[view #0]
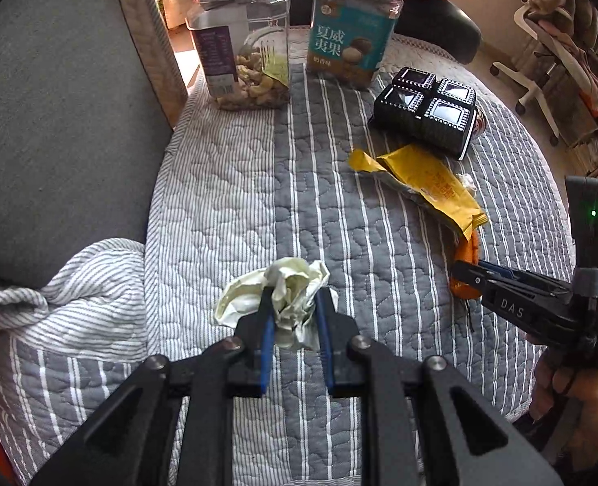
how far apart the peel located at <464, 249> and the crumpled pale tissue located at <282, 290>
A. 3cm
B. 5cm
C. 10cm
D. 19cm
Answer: D
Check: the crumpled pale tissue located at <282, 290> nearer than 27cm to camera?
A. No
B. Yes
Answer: B
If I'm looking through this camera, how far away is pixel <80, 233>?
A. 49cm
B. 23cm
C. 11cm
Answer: C
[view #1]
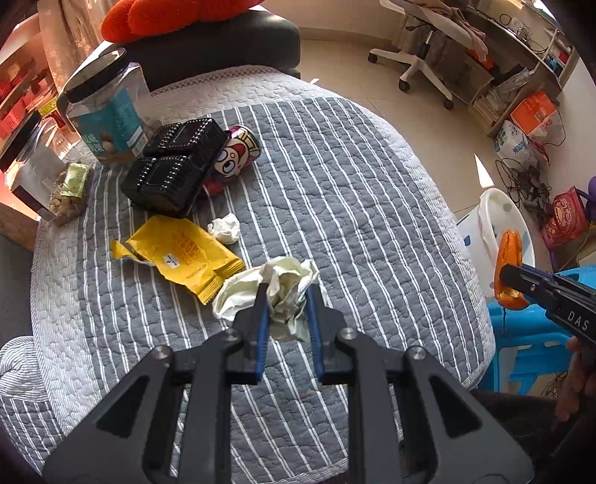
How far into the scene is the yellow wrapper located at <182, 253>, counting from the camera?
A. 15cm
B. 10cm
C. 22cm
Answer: C
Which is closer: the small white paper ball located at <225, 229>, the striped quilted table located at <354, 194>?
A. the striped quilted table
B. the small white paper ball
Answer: B
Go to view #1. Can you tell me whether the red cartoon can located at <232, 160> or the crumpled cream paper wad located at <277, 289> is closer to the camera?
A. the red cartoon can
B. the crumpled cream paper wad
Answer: B
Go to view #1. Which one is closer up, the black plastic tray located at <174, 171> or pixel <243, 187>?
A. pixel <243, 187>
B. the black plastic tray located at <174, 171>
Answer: B
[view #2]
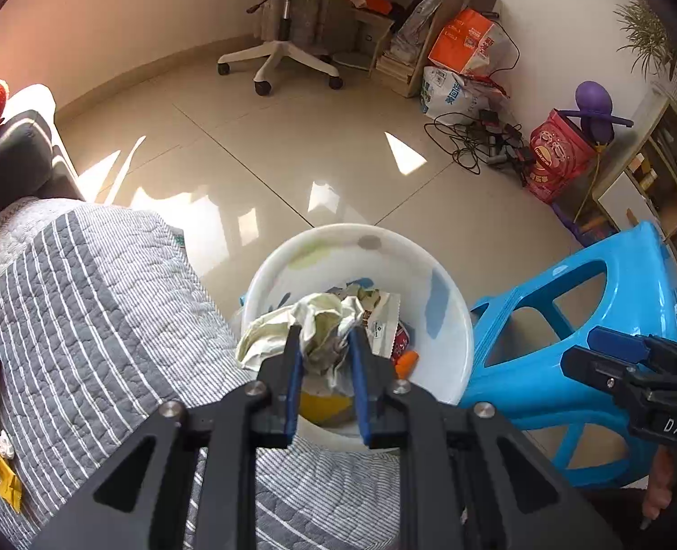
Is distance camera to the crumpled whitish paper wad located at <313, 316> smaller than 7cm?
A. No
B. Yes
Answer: A
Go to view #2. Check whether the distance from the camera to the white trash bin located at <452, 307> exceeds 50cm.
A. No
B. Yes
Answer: A
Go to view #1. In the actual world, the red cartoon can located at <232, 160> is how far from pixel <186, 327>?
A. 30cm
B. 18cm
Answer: B
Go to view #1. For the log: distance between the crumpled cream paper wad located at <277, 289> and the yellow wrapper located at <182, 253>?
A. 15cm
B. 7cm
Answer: A
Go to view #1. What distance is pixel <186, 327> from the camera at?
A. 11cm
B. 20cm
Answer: B
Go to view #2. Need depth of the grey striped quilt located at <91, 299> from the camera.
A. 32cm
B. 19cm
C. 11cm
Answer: B
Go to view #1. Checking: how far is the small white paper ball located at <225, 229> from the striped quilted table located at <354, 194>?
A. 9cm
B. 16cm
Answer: B
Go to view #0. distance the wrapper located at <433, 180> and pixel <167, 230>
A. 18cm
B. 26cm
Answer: B
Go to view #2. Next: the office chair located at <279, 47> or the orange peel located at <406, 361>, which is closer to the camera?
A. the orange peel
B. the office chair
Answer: A
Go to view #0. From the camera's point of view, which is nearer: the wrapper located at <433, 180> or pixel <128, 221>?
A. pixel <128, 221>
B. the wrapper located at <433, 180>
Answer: A
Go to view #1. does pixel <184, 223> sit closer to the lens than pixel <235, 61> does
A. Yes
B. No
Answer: A
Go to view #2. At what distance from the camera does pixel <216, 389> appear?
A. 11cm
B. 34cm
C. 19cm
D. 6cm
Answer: C
